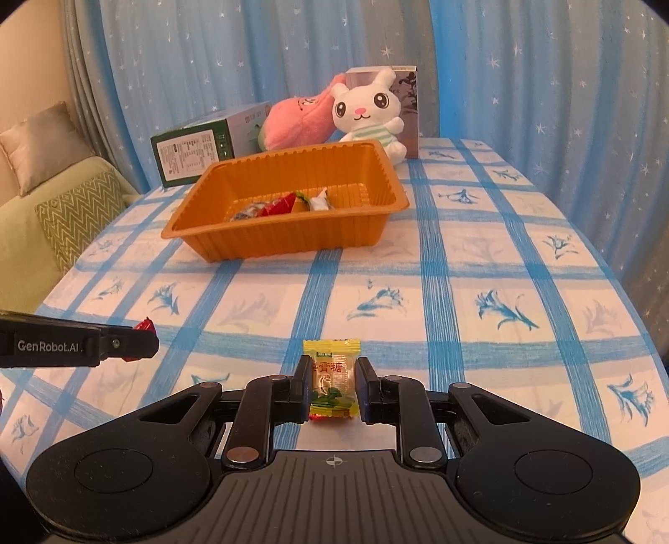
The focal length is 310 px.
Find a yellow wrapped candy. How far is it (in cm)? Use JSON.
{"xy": [333, 379], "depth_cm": 13.4}
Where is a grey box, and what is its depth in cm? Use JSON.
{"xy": [408, 109], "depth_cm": 50.4}
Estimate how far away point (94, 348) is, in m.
0.11
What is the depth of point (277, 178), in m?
0.46
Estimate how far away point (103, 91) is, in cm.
90.6
